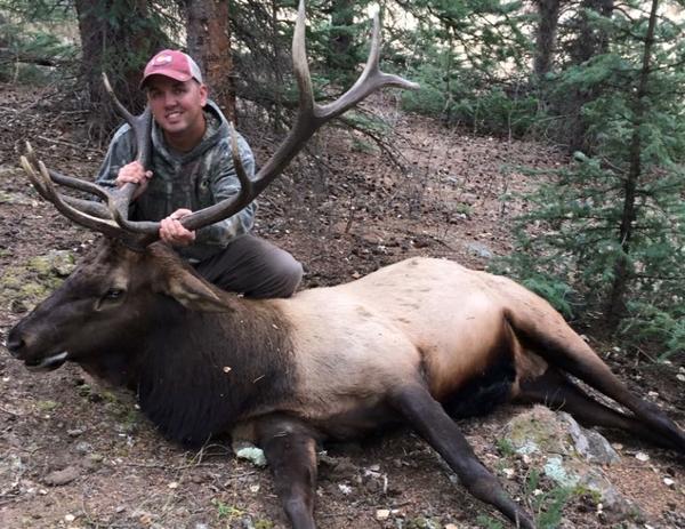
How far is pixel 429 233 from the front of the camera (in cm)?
776

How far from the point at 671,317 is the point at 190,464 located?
12.0 feet

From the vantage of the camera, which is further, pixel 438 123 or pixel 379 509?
pixel 438 123

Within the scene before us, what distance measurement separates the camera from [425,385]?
4.25 m

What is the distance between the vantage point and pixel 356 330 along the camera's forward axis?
432 centimetres

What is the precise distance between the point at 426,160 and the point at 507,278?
557 centimetres

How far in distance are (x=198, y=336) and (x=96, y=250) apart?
71 cm

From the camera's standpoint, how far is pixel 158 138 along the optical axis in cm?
441

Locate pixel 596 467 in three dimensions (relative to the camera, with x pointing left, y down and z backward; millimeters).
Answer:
(-1468, 1174, -4262)

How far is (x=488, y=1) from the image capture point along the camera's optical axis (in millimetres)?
6641

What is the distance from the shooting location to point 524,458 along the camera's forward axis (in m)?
4.16

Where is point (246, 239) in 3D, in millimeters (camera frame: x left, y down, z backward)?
(605, -158, -4629)

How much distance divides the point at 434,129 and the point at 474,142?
0.89 meters

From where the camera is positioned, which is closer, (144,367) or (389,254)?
(144,367)

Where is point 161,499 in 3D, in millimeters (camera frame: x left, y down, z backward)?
(870, 1131, -3547)

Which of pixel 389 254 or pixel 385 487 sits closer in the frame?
pixel 385 487

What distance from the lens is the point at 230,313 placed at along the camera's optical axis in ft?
13.7

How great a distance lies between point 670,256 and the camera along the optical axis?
18.1 feet

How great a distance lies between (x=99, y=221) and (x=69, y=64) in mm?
4571

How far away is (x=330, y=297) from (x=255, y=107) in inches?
141

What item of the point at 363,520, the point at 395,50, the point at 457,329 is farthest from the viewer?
the point at 395,50

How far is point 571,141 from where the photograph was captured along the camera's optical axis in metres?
11.7

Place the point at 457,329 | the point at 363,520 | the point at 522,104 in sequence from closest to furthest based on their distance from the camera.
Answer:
the point at 363,520
the point at 457,329
the point at 522,104
